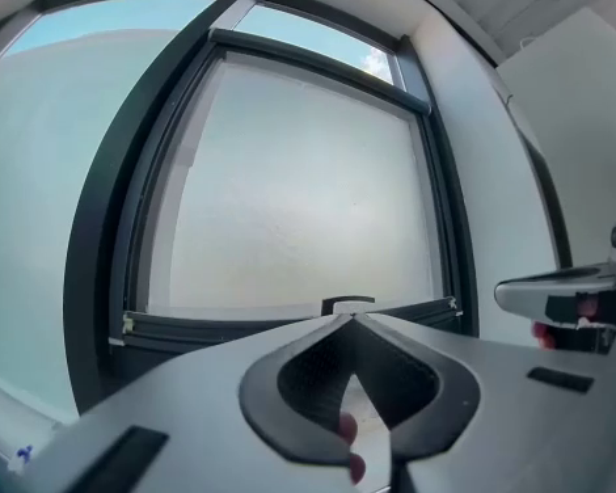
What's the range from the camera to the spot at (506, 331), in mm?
374 millimetres.
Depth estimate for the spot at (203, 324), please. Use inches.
Maybe 13.9 inches.
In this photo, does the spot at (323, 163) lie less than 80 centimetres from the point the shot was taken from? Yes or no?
Yes.
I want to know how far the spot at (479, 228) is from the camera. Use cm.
Depth: 48.0 centimetres.
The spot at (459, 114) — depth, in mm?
I'd say 509 millimetres.
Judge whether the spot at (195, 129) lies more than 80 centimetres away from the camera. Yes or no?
No.
